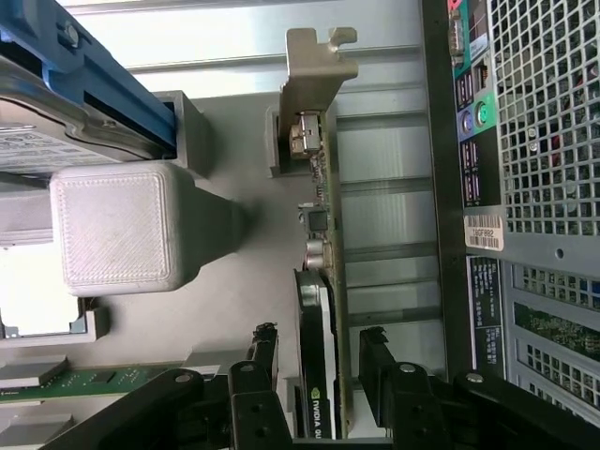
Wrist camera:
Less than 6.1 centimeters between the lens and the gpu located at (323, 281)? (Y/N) N
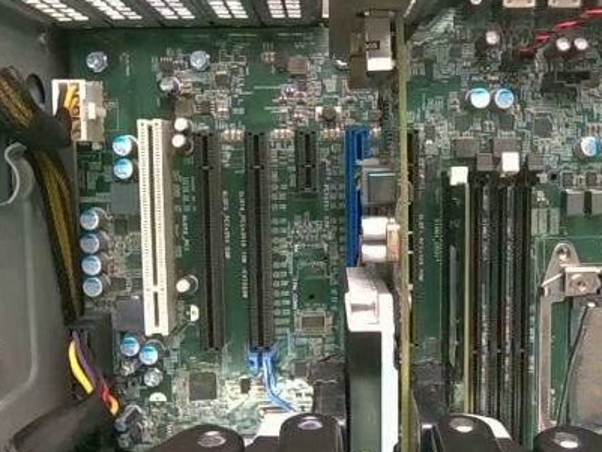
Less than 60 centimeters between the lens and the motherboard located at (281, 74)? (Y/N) Y
